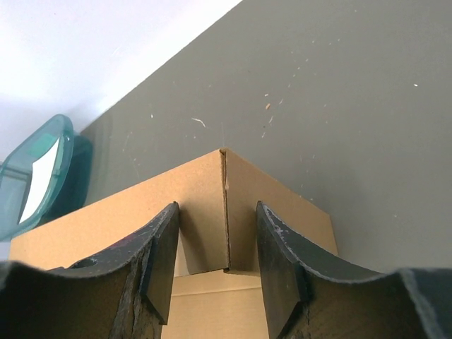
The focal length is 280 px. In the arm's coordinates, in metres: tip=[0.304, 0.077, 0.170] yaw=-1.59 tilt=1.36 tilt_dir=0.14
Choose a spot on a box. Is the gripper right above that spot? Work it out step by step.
Box: at (217, 188)
Going straight down, the gripper lands at: (219, 209)
Offset right in the picture ≈ 0.011 m
Offset up in the picture ≈ 0.004 m
Picture right, in the arm's axes = (cos(yaw), sin(yaw)) = (cos(-1.59), sin(-1.59)) = (-0.019, -1.000)
Picture up, in the arm's axes = (-sin(yaw), cos(yaw)) = (1.000, -0.019)
Move = offset right × picture right + offset up × picture up = 0.011 × (-0.019, -1.000) + 0.004 × (1.000, -0.019) = (0.004, -0.011) m
New position = tip + move = (0.304, 0.077) + (0.004, -0.011) = (0.308, 0.066) m
Distance to move = √(0.004² + (-0.011)²) = 0.012 m
Lined up (within 0.02 m)? 0.012 < 0.02, so yes
